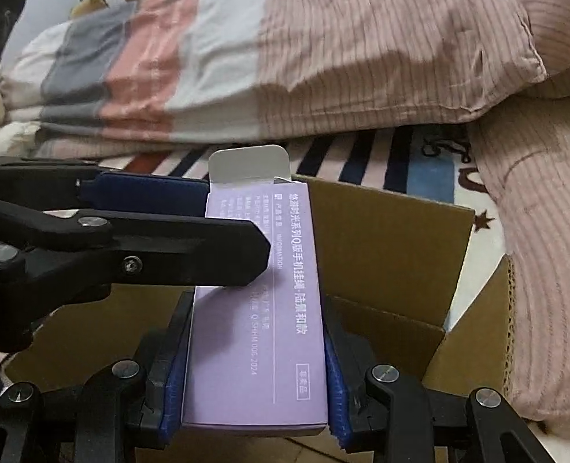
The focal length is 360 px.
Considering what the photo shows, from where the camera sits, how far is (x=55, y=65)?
0.608m

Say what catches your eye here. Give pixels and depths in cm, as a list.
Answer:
- cardboard box (402, 236): 17.7 cm
- lilac carton (260, 311): 9.9 cm

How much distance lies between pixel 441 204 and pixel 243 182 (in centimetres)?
9.7

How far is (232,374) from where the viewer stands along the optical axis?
88 mm

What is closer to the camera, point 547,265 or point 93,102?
point 547,265

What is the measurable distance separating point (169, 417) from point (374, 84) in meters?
0.462

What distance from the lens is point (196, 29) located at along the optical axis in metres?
0.551

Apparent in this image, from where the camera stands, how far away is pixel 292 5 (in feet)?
1.714

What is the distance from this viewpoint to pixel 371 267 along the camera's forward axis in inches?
7.56

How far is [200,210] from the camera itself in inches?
5.75

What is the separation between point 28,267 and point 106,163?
0.639 metres

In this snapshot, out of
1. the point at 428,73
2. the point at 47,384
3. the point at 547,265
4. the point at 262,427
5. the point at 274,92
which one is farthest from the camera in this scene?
the point at 274,92

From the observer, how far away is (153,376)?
75mm

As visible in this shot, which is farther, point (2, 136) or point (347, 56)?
point (2, 136)

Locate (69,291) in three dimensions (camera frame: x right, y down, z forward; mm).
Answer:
(-43, 13, 61)

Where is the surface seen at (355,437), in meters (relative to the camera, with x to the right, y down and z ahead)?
(0.016, 0.044, 0.066)

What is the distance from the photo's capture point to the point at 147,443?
0.063 m

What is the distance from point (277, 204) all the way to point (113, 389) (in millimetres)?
80
